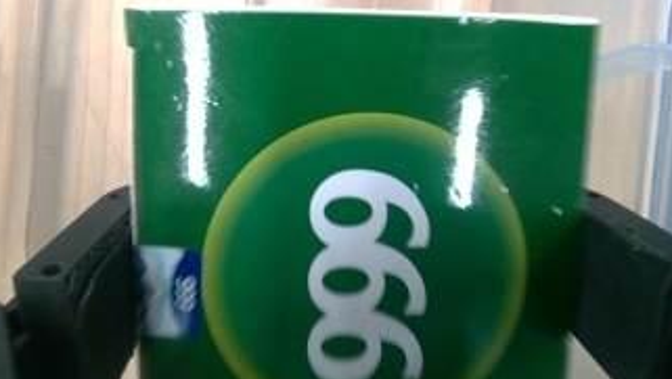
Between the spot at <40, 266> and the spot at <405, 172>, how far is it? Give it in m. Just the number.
0.057

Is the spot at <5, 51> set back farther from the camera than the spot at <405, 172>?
Yes

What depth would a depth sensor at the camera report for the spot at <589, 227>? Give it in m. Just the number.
0.079

